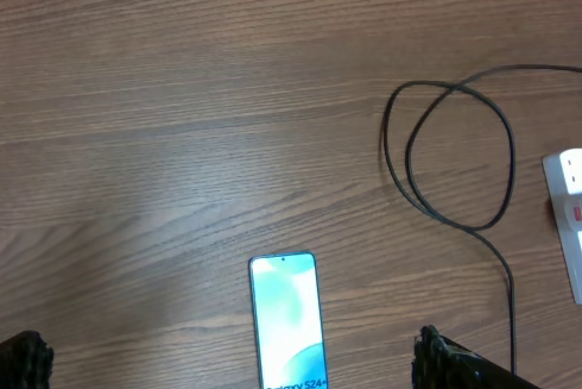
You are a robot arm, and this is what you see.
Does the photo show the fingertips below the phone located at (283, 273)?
Yes
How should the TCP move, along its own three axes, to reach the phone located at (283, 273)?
Right: 5.3cm, then down: 17.2cm, then forward: 28.2cm
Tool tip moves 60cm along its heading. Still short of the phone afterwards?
No
